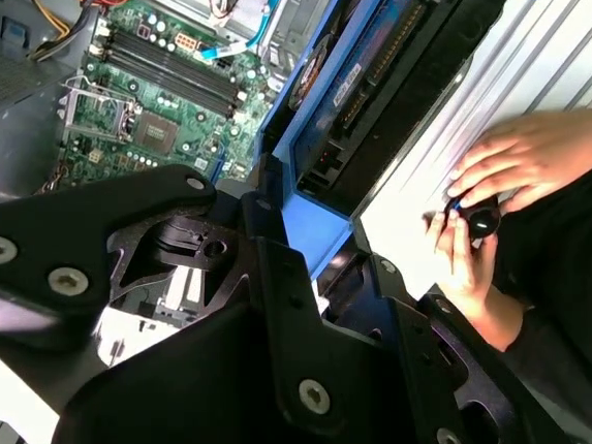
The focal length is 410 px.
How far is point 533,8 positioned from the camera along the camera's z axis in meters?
0.423

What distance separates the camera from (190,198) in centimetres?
10.1

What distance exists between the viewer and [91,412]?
0.054 m

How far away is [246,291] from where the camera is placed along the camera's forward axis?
9.1cm

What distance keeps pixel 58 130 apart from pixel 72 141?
0.021 m

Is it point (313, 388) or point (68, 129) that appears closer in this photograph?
point (313, 388)

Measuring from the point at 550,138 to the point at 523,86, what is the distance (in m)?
0.067

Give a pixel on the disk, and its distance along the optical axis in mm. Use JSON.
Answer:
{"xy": [381, 78], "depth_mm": 125}

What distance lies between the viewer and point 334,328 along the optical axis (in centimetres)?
9.2

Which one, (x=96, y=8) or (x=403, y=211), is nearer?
(x=96, y=8)

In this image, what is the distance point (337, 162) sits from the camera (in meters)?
0.137

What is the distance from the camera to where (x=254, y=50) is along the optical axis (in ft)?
1.348

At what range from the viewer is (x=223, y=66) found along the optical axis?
403 mm

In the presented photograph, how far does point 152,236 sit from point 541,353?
0.686 metres

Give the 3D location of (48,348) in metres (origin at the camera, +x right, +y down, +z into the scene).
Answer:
(-0.040, 0.020, 0.064)

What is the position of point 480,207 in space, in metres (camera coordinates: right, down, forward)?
(0.218, -0.018, 0.488)

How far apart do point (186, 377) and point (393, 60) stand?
10.4cm

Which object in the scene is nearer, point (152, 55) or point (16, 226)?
point (16, 226)
